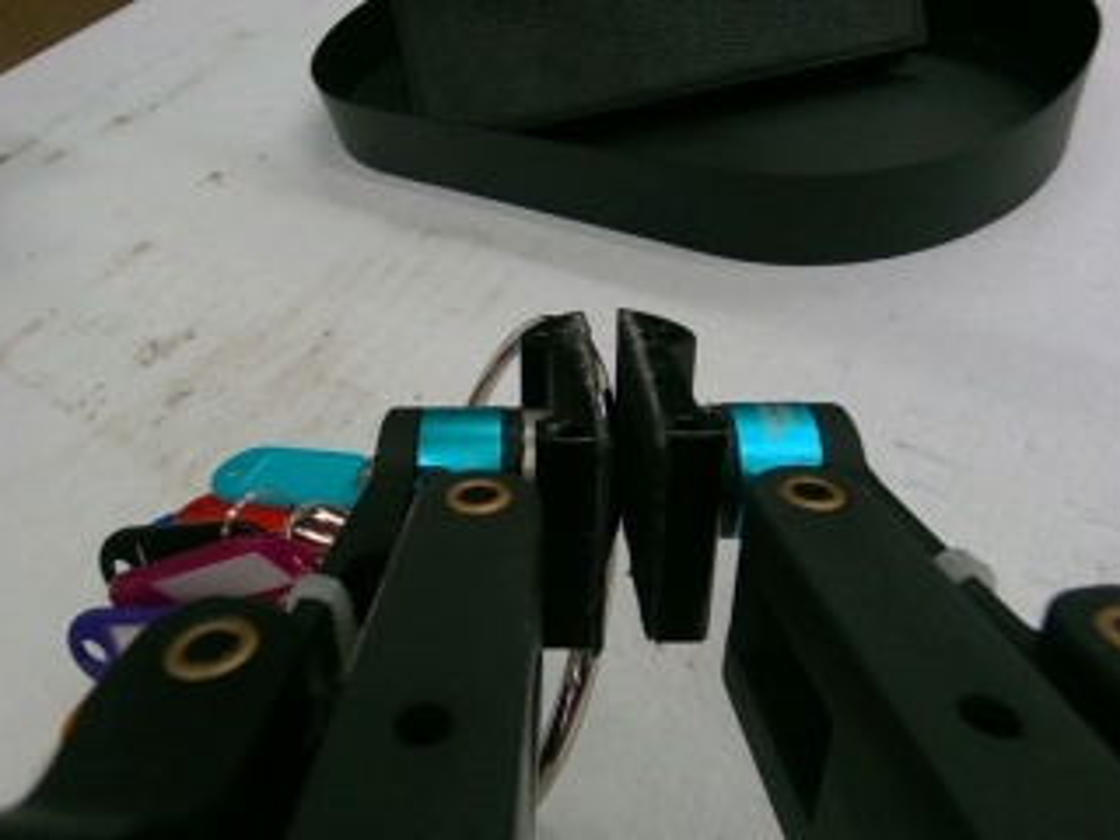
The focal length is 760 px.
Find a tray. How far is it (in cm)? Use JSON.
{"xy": [733, 190], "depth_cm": 20.8}
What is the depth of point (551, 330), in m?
0.114
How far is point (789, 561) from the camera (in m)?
0.068
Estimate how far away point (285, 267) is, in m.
0.276
